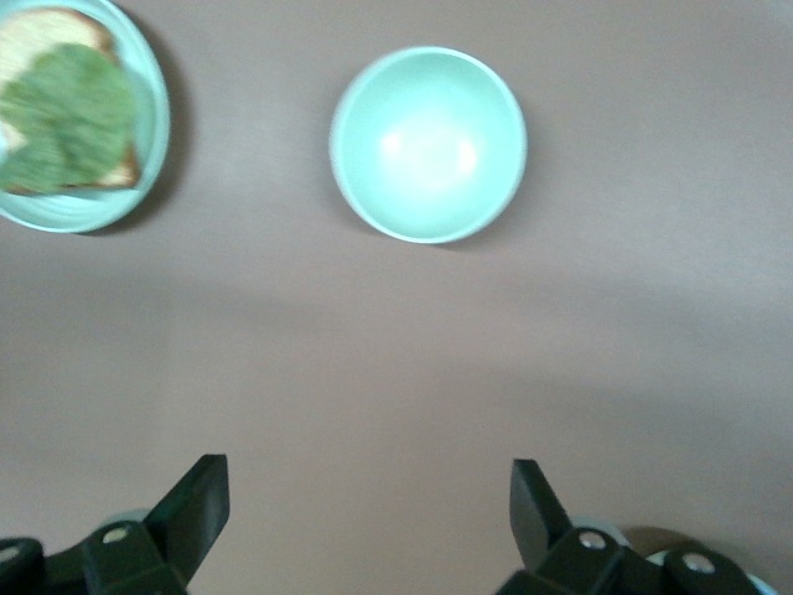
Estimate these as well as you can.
Operator question: how far should I jog the arm left/right and up/down to center on the green bowl @ (430, 139) (centimetres)? Just the number. Count right and up as positive.
[3.4, 17.3]
What's the left-right and up-down distance between where the gripper is pointing and the plate @ (87, 210) (centimetres)? Just the number. Count right and up as positive.
[-26.7, 12.1]
What forward distance along the gripper's axis separates the fingertips from the green bowl @ (430, 139) (centimetres)? Just the number.
23.7
